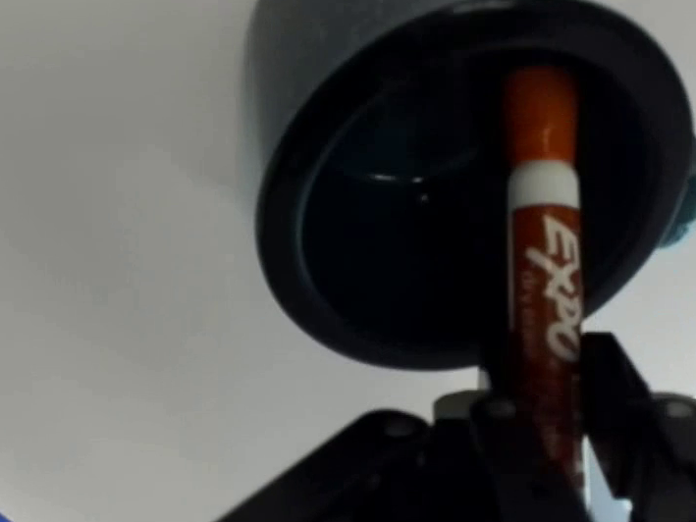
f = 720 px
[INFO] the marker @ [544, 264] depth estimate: 0.150 m.
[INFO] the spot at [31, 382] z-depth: 0.292 m.
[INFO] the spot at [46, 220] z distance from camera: 0.246 m.
